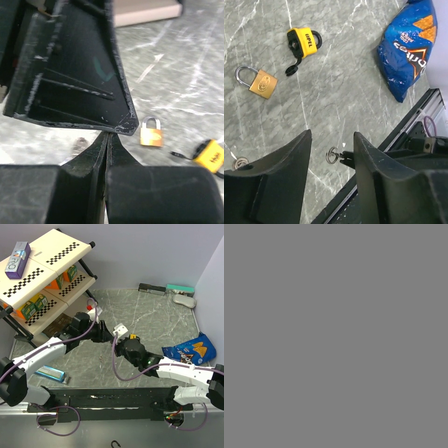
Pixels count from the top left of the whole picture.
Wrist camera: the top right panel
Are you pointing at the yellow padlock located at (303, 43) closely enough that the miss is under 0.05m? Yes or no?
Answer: no
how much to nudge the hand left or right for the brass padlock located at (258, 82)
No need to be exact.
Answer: left by 0.12m
